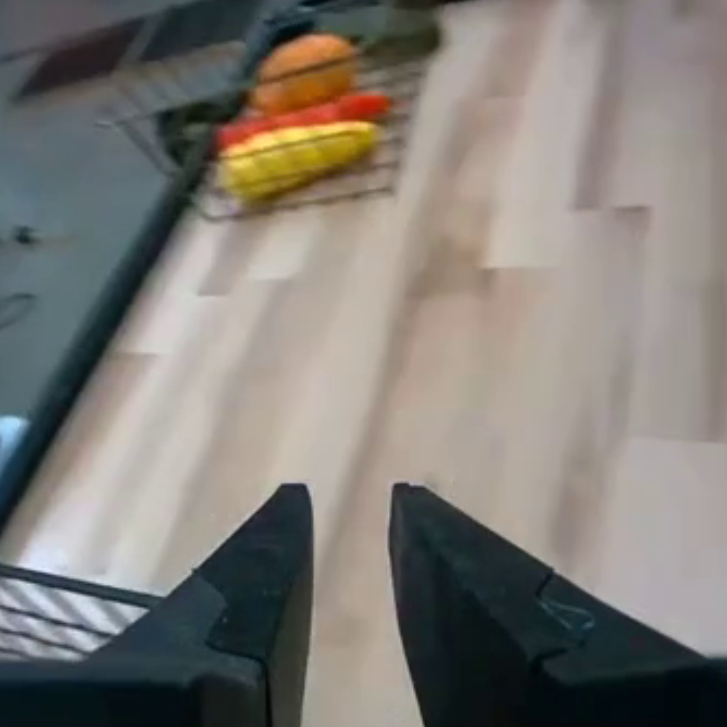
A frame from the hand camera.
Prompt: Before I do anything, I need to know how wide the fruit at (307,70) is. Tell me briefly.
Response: 5.3 cm wide.

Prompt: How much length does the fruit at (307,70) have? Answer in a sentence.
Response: It comes to about 8.3 cm.

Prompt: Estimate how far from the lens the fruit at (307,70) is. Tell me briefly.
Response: Around 56.1 cm.

